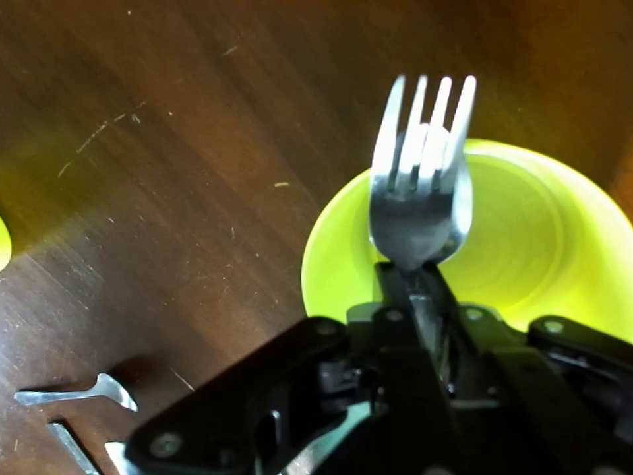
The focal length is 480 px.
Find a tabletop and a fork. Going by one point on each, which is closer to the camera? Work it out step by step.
Tabletop: pixel (204, 171), depth ≈ 23.0 cm
Fork: pixel (412, 212), depth ≈ 15.9 cm
Depths: 15.9 < 23.0
Closer: fork
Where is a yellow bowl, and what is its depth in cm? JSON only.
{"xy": [604, 257], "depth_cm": 17.6}
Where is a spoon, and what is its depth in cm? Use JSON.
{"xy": [465, 200], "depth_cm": 16.4}
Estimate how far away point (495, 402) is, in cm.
9.7
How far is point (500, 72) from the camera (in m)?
0.178
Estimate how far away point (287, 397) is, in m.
0.101
